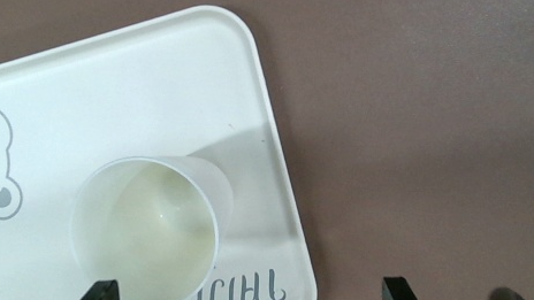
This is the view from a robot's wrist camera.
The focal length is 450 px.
The horizontal offset in the image from the tool tip to the cup @ (151, 216) is 7.6 cm to the left.
Centering the claw on the tray @ (7, 138) means moving it 18.2 cm to the left and 3.1 cm up.
The camera depth at the tray @ (7, 138) is 31.4 cm.
The remaining forward travel before the fingers are even with the cup @ (151, 216) is 14.1 cm.
